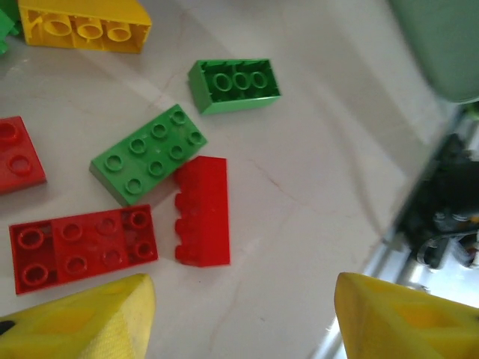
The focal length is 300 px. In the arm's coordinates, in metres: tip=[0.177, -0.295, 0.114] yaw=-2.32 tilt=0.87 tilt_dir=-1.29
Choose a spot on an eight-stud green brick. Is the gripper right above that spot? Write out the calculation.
Eight-stud green brick: pixel (148, 153)
Where the gripper would land: (159, 275)
Error right in the image ≈ -0.017 m
Error up in the image ≈ 0.068 m
Image right, in the arm's axes = (cos(yaw), sin(yaw)) = (cos(-2.32), sin(-2.32)) = (-0.681, -0.732)
Image up, in the arm's axes = (-sin(yaw), cos(yaw)) = (0.732, -0.681)
Move = error right * image right + error up * image up = -0.017 * (-0.681, -0.732) + 0.068 * (0.732, -0.681) = (0.061, -0.034) m
Target = tip + move = (0.177, -0.295) + (0.061, -0.034) = (0.238, -0.329) m
Length of the move = sqrt(0.061^2 + (-0.034)^2) = 0.070 m
Lined up (within 0.02 m)? 0.070 >= 0.02, so no
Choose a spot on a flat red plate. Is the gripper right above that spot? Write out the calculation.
Flat red plate: pixel (82, 247)
Where the gripper would land: (159, 275)
Error right in the image ≈ -0.044 m
Error up in the image ≈ 0.015 m
Image right, in the arm's axes = (cos(yaw), sin(yaw)) = (cos(-2.32), sin(-2.32)) = (-0.681, -0.732)
Image up, in the arm's axes = (-sin(yaw), cos(yaw)) = (0.732, -0.681)
Move = error right * image right + error up * image up = -0.044 * (-0.681, -0.732) + 0.015 * (0.732, -0.681) = (0.041, 0.022) m
Target = tip + move = (0.177, -0.295) + (0.041, 0.022) = (0.218, -0.273) m
Length of the move = sqrt(0.041^2 + 0.022^2) = 0.047 m
Lined up (within 0.02 m)? 0.047 >= 0.02, so no
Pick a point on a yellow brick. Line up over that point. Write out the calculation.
Yellow brick: pixel (86, 26)
Where the gripper would land: (159, 275)
Error right in the image ≈ -0.057 m
Error up in the image ≈ 0.138 m
Image right, in the arm's axes = (cos(yaw), sin(yaw)) = (cos(-2.32), sin(-2.32)) = (-0.681, -0.732)
Image up, in the arm's axes = (-sin(yaw), cos(yaw)) = (0.732, -0.681)
Move = error right * image right + error up * image up = -0.057 * (-0.681, -0.732) + 0.138 * (0.732, -0.681) = (0.140, -0.052) m
Target = tip + move = (0.177, -0.295) + (0.140, -0.052) = (0.317, -0.347) m
Length of the move = sqrt(0.140^2 + (-0.052)^2) = 0.149 m
Lined up already (within 0.02 m)? 0.149 >= 0.02, so no
